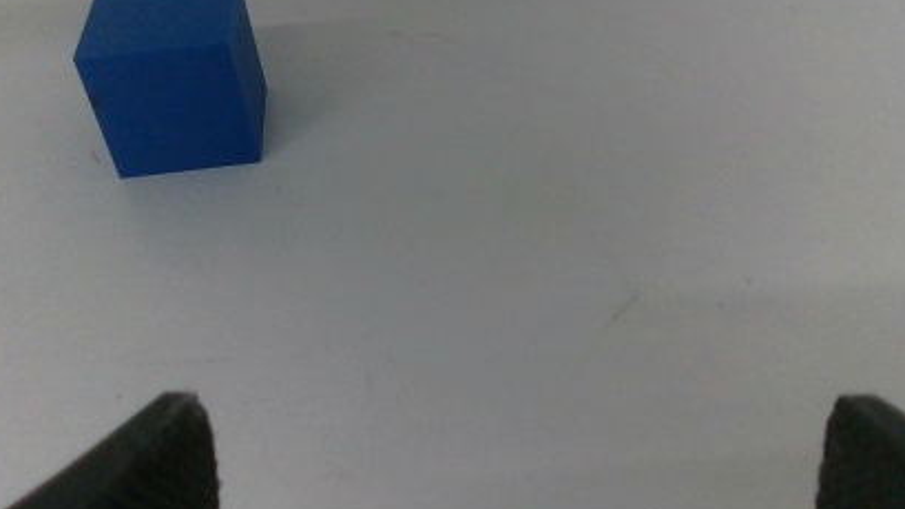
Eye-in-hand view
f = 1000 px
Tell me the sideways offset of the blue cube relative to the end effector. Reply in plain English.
Maybe 10.9 cm left.
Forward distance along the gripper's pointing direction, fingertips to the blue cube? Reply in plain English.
About 23.0 cm along the axis.
